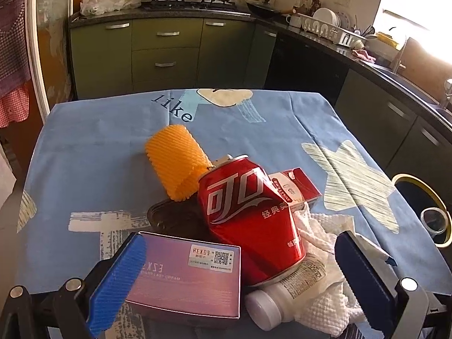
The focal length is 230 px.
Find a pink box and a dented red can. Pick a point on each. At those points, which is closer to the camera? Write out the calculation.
Pink box: pixel (188, 281), depth ≈ 13.7 cm
Dented red can: pixel (245, 211), depth ≈ 19.5 cm
Compare the depths: 13.7 < 19.5
Answer: pink box
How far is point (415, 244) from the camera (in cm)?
28.2
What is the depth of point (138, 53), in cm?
124.1
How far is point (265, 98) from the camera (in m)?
0.484
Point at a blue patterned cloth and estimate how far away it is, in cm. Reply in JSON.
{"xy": [92, 182], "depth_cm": 26.6}
